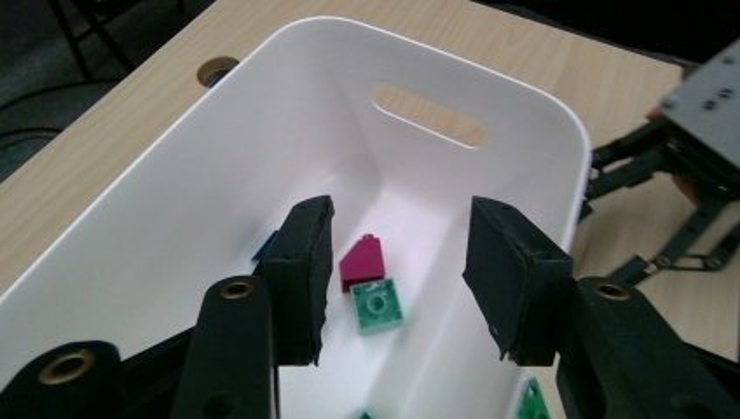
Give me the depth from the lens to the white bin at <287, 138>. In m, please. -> 0.270 metres
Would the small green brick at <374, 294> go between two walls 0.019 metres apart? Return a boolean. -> False
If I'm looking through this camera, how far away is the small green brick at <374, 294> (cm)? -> 26.5 centimetres
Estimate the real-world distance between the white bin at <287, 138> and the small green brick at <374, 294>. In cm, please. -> 12.6 centimetres
